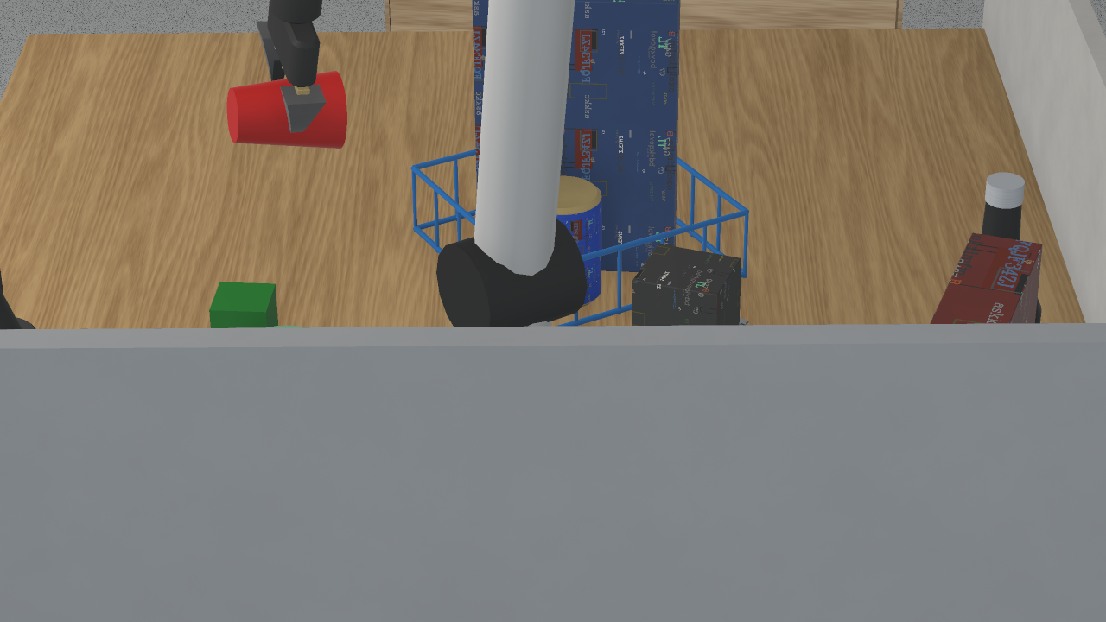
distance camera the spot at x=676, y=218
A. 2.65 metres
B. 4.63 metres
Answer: A
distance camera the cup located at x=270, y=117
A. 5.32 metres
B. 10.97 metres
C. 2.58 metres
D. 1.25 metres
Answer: C
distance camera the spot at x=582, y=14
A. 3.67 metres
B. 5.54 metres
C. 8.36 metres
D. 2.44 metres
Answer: D
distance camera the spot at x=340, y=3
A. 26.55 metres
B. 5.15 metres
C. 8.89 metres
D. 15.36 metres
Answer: B
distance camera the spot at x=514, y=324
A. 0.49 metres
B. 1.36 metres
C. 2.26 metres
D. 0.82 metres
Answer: C
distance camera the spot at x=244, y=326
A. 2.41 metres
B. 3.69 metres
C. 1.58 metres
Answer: A
